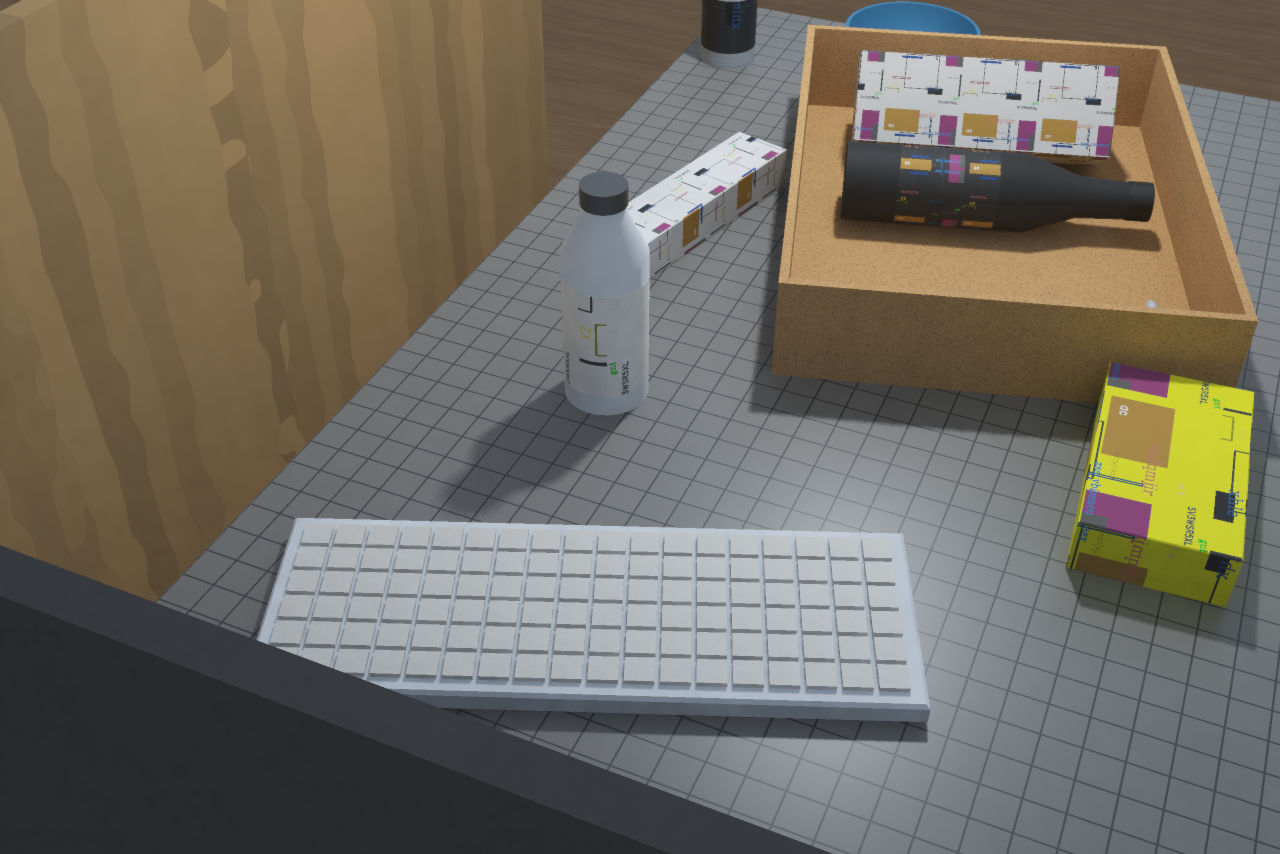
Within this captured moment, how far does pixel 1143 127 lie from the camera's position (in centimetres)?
121.8

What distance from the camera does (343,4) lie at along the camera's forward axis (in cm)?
120.5

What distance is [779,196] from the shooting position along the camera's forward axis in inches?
45.13

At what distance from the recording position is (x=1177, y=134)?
1102 mm

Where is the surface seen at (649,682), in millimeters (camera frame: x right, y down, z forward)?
(5, 133, 738)

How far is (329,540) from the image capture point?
0.817m

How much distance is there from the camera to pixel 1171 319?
89.4 cm

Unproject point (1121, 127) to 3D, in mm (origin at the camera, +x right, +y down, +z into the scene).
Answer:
(419, -260, 1232)

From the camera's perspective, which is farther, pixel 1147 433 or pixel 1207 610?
pixel 1147 433

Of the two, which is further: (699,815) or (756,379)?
(756,379)

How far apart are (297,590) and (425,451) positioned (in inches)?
5.86

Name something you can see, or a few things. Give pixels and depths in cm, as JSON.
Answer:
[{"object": "bottle", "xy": [605, 301], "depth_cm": 87.3}, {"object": "box", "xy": [1166, 485], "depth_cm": 82.4}]

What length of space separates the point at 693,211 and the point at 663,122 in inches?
8.21

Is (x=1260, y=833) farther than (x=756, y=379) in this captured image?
No

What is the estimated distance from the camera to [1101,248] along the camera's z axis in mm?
1083

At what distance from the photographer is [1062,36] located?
318.1cm

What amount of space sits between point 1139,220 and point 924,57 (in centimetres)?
21.1

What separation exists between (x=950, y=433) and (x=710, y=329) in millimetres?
189
